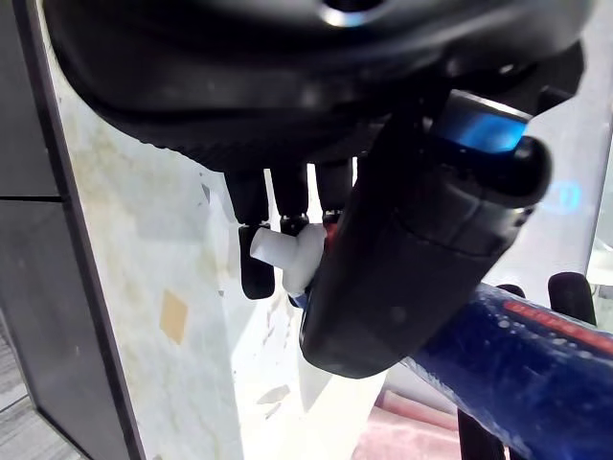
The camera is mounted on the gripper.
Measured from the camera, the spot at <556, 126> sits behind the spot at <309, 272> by 12.8 inches.
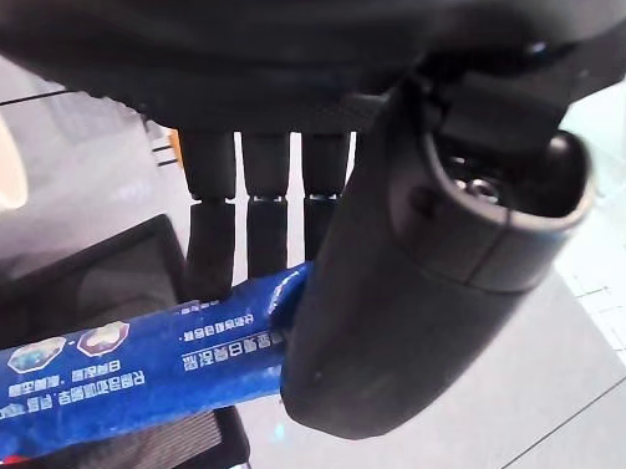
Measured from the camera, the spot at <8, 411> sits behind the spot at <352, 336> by 1.4 inches.
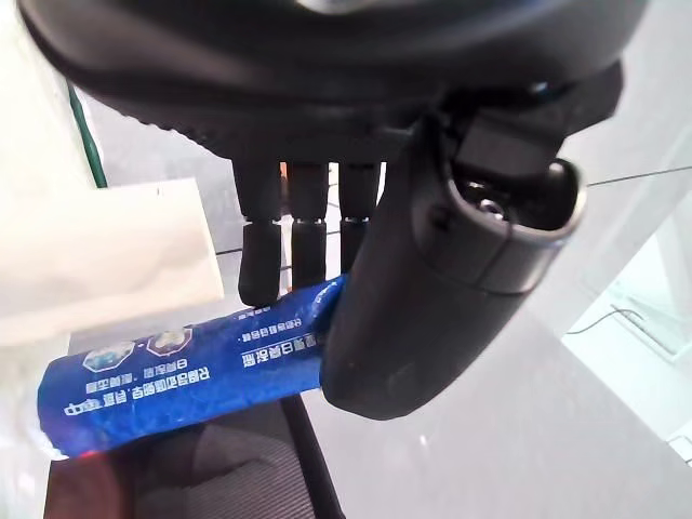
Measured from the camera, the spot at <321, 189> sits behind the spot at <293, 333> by 1.1 inches.
